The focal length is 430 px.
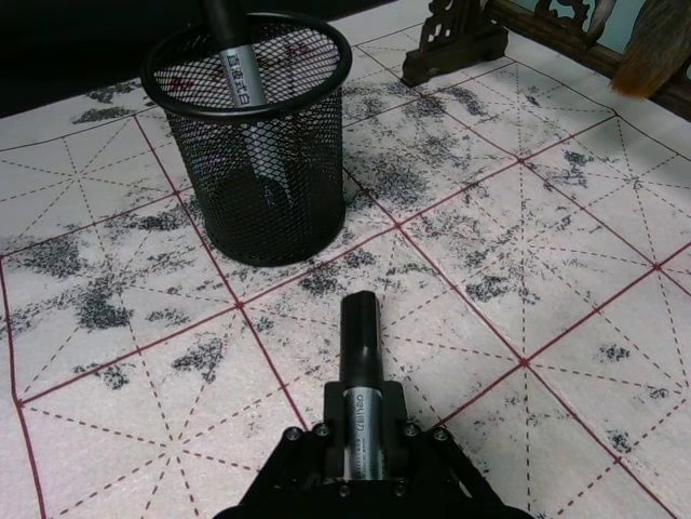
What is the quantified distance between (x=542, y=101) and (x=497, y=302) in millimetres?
196

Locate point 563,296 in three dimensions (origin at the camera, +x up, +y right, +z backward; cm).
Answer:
(-1.9, 11.4, -21.8)

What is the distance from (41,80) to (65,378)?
0.29m

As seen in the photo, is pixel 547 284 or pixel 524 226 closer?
pixel 547 284

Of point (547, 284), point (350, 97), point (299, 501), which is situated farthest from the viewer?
point (350, 97)

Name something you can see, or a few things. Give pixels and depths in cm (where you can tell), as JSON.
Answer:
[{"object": "marker", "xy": [360, 358], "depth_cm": 16.4}, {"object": "black mesh pen holder", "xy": [254, 151]}]

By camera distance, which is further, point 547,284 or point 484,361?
point 547,284

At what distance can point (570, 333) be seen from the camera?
20.6cm

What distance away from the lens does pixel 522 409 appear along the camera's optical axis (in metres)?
0.18

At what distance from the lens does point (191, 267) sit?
234 mm

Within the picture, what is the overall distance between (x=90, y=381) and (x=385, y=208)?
0.18m

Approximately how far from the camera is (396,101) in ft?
1.08

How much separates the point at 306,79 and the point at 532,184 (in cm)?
15.4

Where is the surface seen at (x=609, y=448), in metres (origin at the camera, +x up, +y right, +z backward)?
(-0.078, 0.110, -0.174)

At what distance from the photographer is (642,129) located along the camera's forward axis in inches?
11.92

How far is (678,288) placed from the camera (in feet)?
0.72

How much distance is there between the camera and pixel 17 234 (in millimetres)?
249

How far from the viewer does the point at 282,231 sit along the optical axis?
21.6cm
